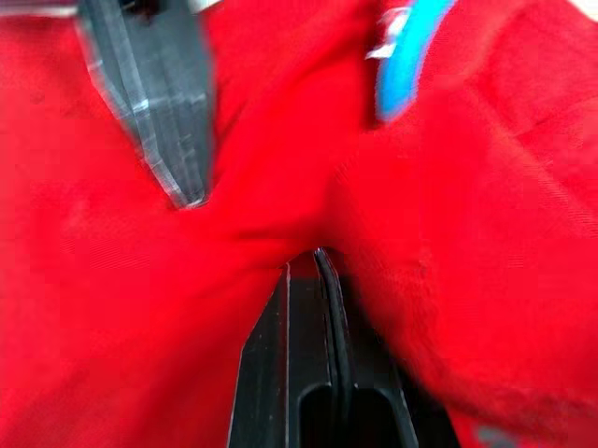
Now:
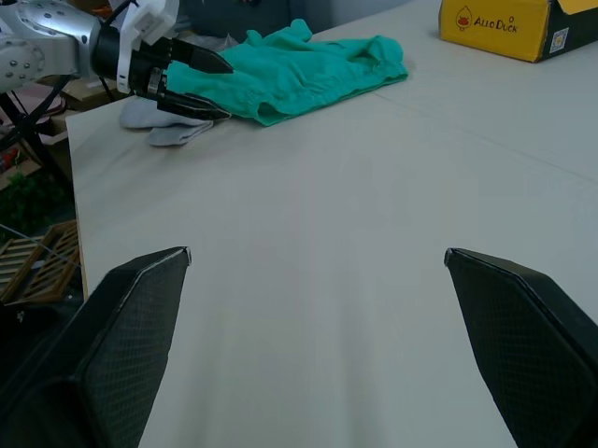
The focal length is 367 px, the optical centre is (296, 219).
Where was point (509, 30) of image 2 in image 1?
out of view
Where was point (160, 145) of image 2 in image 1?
out of view
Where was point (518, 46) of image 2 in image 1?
out of view
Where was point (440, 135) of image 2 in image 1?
out of view
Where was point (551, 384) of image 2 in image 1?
on the gripper
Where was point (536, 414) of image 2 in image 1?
on the gripper
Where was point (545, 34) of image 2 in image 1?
out of view
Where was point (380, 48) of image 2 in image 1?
out of view
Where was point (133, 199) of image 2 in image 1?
out of view
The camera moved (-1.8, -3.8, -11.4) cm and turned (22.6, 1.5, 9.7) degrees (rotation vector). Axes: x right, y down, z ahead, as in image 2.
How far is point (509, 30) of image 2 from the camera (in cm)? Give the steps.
In image 1: out of view, so can't triangulate
Estimated depth ≈ 47.3 cm
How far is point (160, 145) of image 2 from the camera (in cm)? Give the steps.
In image 1: out of view, so can't triangulate
Estimated depth ≈ 47.0 cm
